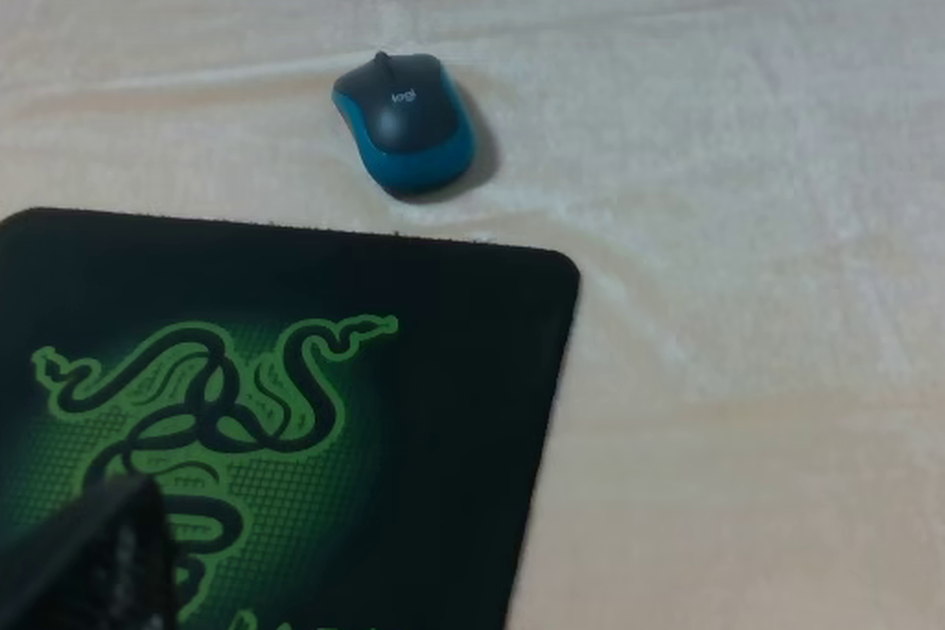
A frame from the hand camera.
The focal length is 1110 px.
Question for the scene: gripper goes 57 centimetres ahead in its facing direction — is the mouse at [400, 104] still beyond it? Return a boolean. false
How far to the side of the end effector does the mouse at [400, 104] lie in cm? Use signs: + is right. -7.4
